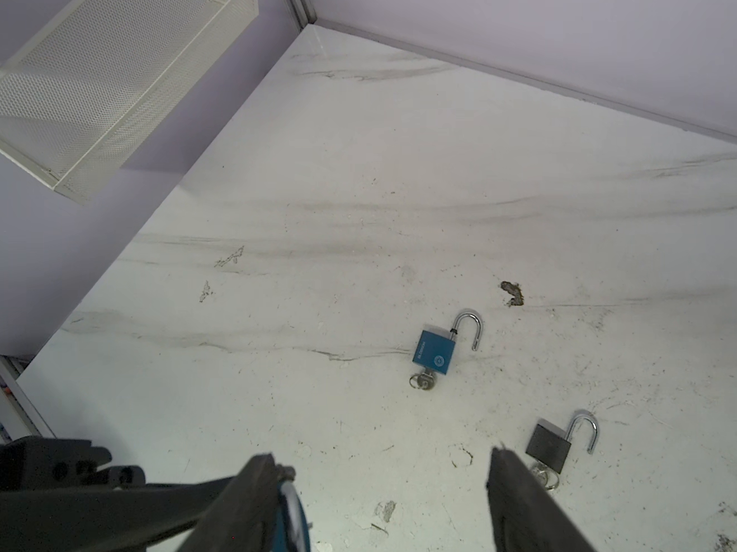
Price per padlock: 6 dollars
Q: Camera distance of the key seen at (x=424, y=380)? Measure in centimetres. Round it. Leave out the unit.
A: 40
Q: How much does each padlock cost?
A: 6 dollars
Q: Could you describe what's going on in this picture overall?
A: A camera looks down on a worn, white marble-patterned surface with two open padlocks lying on it, one blue and one black. Dark gripper parts show along the bottom edge, and a white perforated metal piece is in the upper left corner.
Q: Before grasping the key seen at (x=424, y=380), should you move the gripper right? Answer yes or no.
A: Yes.
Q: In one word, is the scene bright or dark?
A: Bright
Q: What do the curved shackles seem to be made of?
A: They seem to be made of shiny metal.
